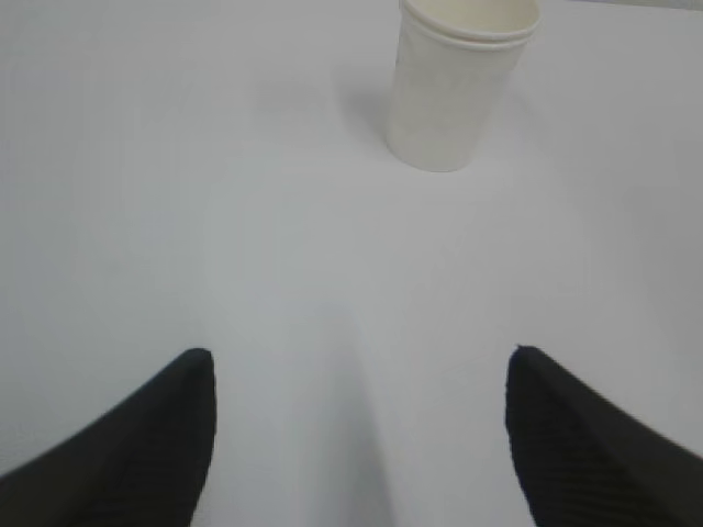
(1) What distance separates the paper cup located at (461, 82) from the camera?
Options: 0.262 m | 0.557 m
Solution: 0.262 m
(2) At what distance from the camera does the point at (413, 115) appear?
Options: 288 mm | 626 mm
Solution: 288 mm
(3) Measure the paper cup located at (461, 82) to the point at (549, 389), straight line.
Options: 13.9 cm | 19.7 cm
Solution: 19.7 cm
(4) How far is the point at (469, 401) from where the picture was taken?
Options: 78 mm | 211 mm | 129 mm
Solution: 211 mm
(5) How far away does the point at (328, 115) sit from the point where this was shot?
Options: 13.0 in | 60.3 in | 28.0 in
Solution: 13.0 in
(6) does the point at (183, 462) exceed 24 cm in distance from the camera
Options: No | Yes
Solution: No
